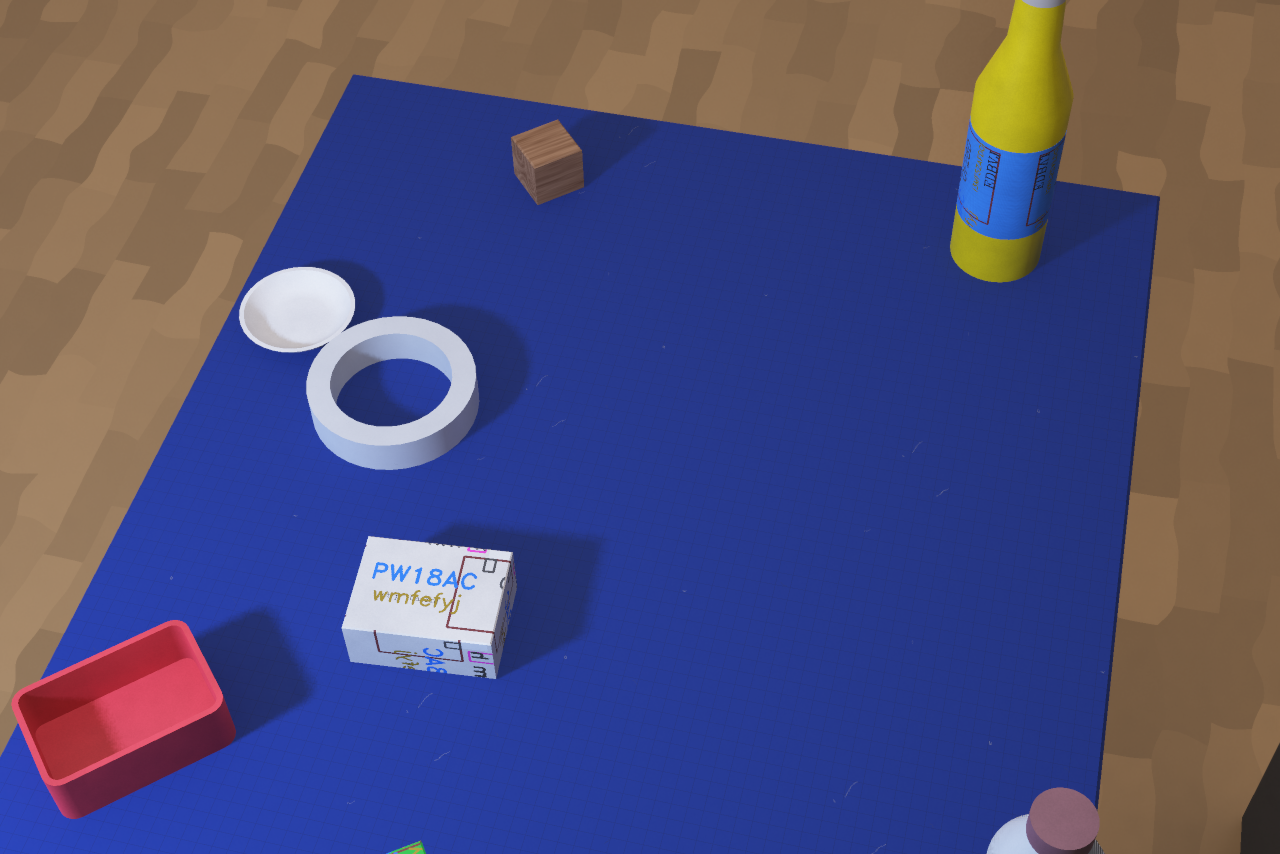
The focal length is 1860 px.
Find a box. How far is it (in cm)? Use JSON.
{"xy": [430, 607], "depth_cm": 103.4}
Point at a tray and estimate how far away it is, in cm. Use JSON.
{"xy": [123, 718], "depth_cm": 103.2}
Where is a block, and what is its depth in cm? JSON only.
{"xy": [547, 162], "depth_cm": 125.9}
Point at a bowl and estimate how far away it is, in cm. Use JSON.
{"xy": [297, 309], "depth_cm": 122.2}
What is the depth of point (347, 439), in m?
1.13
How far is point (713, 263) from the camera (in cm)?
124.7
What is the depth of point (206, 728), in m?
1.00
